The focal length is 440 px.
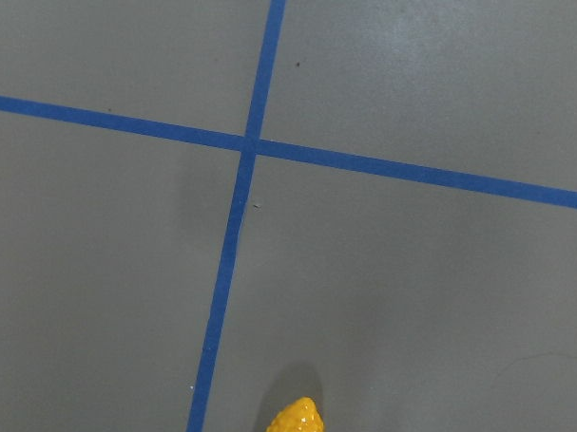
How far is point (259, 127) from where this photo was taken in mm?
283

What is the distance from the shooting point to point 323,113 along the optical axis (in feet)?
0.918

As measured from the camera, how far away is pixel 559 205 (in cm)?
26.7

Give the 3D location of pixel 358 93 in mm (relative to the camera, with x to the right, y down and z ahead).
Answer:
(45, -78, 278)

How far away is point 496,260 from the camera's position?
269 millimetres

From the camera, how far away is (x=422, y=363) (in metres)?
0.271

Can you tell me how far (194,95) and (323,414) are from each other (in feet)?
0.723

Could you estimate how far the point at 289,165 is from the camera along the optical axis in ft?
0.922

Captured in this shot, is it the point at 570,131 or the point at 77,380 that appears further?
the point at 77,380

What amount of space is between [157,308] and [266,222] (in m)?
0.091

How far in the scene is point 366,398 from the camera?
10.74 inches

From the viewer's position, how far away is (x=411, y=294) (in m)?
0.272

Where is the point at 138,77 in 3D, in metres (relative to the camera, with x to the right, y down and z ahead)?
(-0.100, -0.093, 0.291)

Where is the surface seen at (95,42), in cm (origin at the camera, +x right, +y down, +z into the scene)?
(-13.1, -11.8, 29.5)

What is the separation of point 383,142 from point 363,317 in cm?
11.0

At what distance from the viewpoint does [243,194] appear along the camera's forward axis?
0.928 ft

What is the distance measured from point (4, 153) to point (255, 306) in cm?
20.1

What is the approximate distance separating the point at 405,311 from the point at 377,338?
0.078 ft
